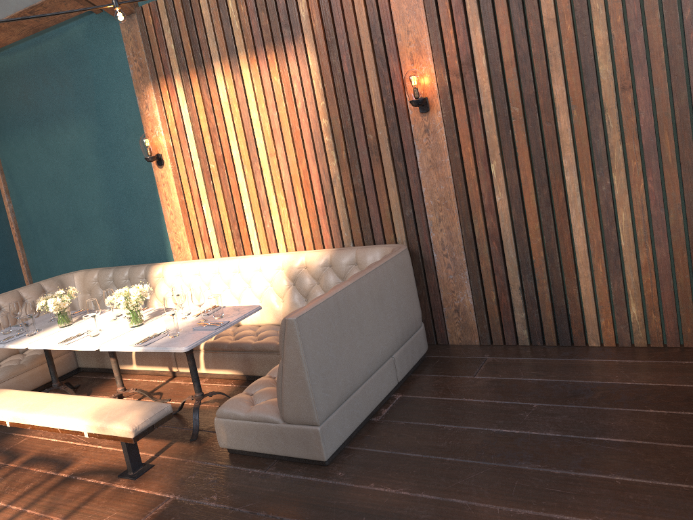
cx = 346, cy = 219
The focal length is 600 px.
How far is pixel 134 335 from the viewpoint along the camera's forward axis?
409 cm

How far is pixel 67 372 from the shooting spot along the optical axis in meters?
5.61

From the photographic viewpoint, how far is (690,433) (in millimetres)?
2921

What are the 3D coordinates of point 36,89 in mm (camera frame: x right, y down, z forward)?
(-3358, -1408, 6494)

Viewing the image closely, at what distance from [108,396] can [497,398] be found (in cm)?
320

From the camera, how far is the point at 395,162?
179 inches

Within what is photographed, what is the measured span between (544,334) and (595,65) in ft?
6.11

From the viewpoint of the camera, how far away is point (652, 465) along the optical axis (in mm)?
2736

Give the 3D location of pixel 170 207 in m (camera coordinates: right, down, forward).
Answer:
(-1.71, -0.12, 5.82)

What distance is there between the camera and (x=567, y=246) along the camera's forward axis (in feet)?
13.3

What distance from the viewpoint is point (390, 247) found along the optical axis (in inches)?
178

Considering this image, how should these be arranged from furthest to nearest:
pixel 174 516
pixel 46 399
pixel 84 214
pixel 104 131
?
pixel 84 214 → pixel 104 131 → pixel 46 399 → pixel 174 516

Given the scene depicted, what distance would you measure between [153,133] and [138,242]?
1212 mm

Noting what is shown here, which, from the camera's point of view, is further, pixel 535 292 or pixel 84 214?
pixel 84 214

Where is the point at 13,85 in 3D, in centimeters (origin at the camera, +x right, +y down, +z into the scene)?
(-372, -149, 668)

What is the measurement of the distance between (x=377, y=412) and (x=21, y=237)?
543 centimetres

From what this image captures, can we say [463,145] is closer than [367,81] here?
Yes

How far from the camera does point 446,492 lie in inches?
111

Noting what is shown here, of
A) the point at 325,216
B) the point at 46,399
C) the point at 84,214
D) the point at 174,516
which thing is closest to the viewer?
the point at 174,516

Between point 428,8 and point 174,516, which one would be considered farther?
point 428,8

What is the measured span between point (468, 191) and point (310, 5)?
1886mm

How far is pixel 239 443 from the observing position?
349 cm

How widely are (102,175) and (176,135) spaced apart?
1.24m
